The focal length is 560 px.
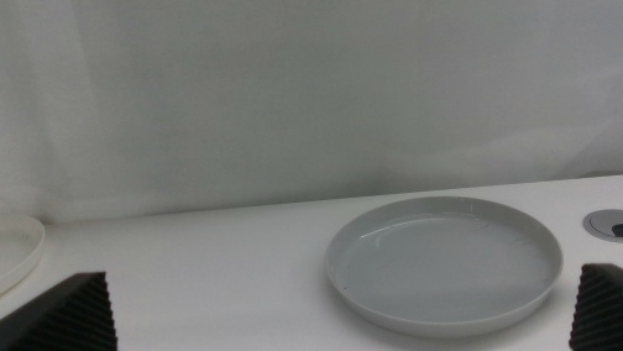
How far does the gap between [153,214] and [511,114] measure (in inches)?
16.07

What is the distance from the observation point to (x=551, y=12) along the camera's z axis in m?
0.545

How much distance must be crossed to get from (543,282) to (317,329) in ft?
0.572

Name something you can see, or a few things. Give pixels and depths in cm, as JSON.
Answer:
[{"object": "grey bowl", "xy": [443, 261], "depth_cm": 46.6}]

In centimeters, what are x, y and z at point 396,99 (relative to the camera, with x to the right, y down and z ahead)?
(8.8, -7.9, 57.9)

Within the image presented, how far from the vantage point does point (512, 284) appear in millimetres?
428

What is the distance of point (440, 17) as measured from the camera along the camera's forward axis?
1.781 ft

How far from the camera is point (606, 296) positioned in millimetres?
107

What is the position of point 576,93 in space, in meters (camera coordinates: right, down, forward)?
(0.279, -0.086, 0.582)

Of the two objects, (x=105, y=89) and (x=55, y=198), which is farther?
(x=55, y=198)

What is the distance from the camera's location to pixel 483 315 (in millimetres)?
402

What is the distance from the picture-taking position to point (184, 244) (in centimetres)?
56.6

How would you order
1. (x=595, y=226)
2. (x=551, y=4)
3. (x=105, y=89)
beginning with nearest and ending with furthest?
(x=595, y=226) → (x=551, y=4) → (x=105, y=89)

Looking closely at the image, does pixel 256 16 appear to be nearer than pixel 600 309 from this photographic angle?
No

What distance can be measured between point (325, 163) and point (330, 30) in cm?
14.5

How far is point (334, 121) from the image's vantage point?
590mm

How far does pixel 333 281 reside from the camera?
0.434 m

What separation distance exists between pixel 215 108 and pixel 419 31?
0.729 feet
